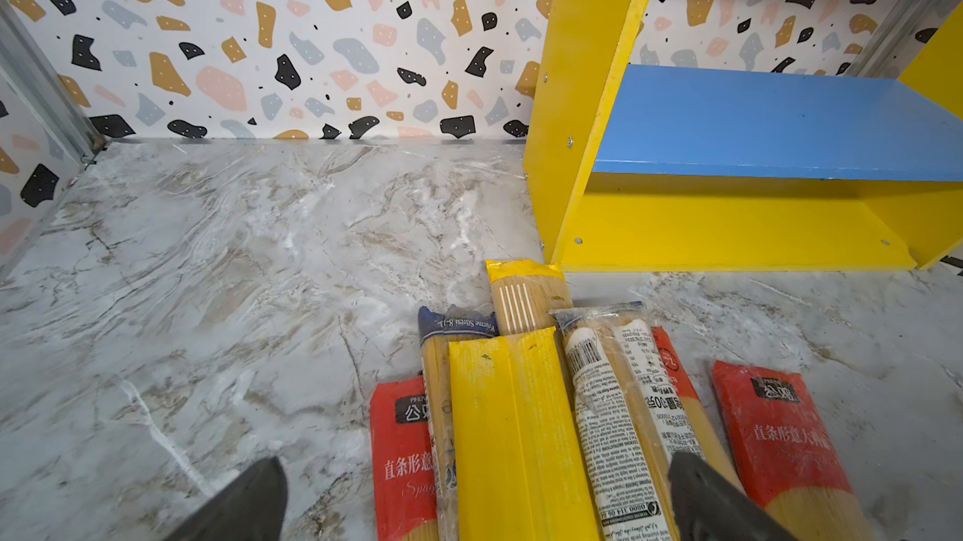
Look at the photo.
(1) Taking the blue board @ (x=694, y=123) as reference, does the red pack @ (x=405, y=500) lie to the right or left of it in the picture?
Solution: left
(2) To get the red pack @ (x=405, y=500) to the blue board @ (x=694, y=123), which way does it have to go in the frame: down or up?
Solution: up
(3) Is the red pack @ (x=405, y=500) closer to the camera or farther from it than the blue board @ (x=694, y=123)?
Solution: closer
